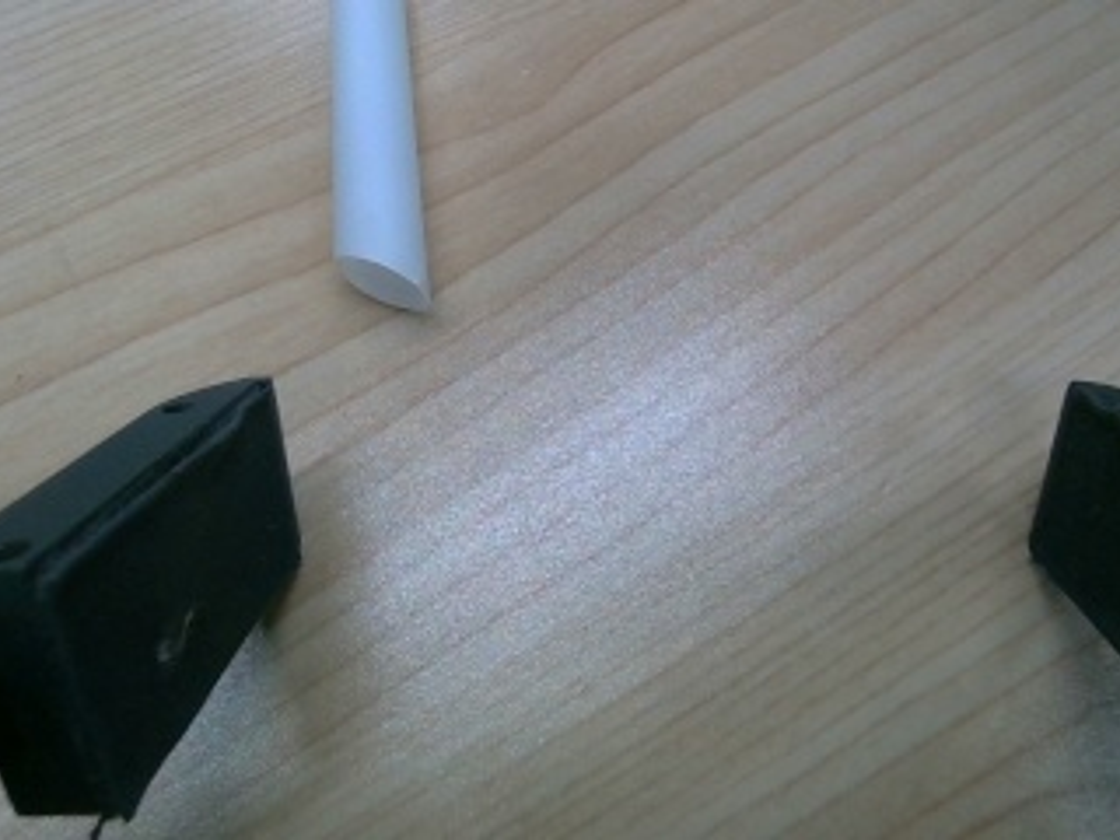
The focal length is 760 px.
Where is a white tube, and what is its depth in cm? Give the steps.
Location: (376, 159)
Opposite edges: (334, 161), (417, 154)
Size in pixels = sqrt((417 - 334)^2 + (161 - 154)^2) = 83 px
Actual size: about 1.2 cm
Depth = focal length * actual size / size in pixels = 760 * 1.2 / 83 = 11.0 cm
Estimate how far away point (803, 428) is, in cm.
10.3
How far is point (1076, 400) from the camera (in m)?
0.071
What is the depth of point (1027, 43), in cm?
13.1
